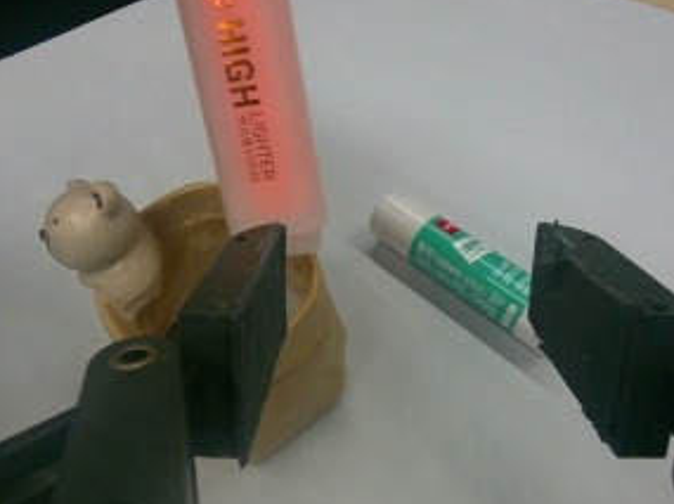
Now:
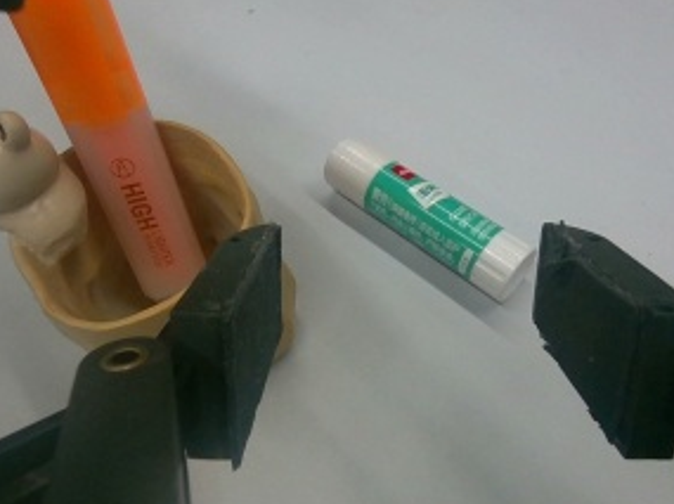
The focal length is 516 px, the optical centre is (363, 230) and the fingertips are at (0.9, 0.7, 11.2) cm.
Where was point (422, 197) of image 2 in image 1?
[466, 252]
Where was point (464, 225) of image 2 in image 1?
[508, 281]
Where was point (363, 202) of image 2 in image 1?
[408, 254]
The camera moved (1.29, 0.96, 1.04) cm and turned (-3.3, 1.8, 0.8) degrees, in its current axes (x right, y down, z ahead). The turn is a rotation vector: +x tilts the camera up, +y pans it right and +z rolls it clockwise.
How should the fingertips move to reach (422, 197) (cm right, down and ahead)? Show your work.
Match in image 1: (466, 252)
Lens distortion: small
Without the rotation = (466, 252) rotated by (3.3, -1.8, -0.8) degrees = (449, 221)
Disparity in x = 449 − 422 = 27 px
Pixels from centre = 449 − 363 = 86 px
Depth = (focal length × move right − pixels from centre × move ahead) / disparity = (516 × 1.29 − 86 × 1.04) / 27 = (665.64 − 89.44) / 27 = 576.2 / 27 = 21.3 cm
Right of the camera = (x − centre x) × depth / focal length = (422 − 363) × 21.3 / 516 = 2.4 cm
Down from the camera = (y − centre y) × depth / focal length = (197 − 230) × 21.3 / 516 = -1.4 cm
Offset = (right, down, depth) − fingertips = (2.4, -1.4, 21.3) − (0.9, 0.7, 11.2) = (1.5, -2.1, 10.1) cm
Between the fingers? no
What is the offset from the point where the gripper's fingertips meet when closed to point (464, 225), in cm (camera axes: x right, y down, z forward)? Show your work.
Match in image 1: (508, 281)
Lens distortion: small
Without the rotation = (508, 281) rotated by (3.3, -1.8, -0.8) degrees = (491, 249)
Disparity in x = 491 − 464 = 27 px
Pixels from centre = 491 − 363 = 128 px
Depth = (focal length × move right − pixels from centre × move ahead) / disparity = (516 × 1.29 − 128 × 1.04) / 27 = (665.64 − 133.12) / 27 = 532.52 / 27 = 19.7 cm
Right of the camera = (x − centre x) × depth / focal length = (464 − 363) × 19.7 / 516 = 3.9 cm
Down from the camera = (y − centre y) × depth / focal length = (225 − 230) × 19.7 / 516 = -0.2 cm
Offset = (right, down, depth) − fingertips = (3.9, -0.2, 19.7) − (0.9, 0.7, 11.2) = (3.0, -0.9, 8.5) cm
Between the fingers? no
